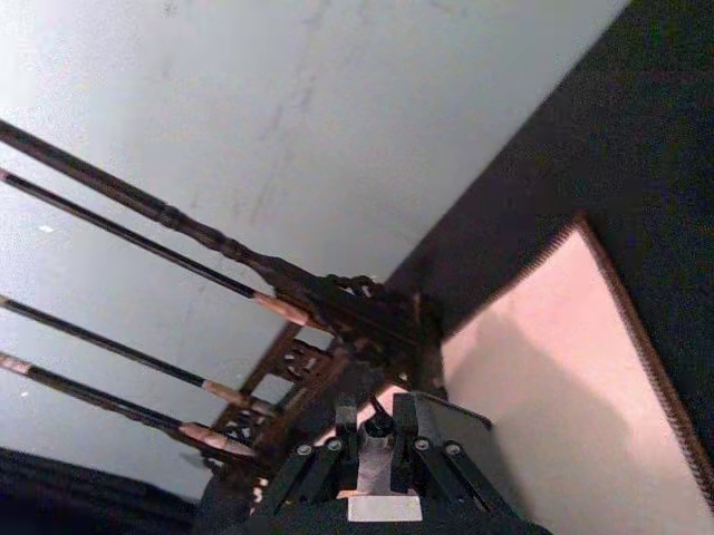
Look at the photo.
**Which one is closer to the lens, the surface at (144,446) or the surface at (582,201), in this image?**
surface at (582,201)

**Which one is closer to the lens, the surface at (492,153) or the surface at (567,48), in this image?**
surface at (567,48)

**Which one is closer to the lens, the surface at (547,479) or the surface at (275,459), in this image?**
surface at (547,479)

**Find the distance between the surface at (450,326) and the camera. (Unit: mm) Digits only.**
326

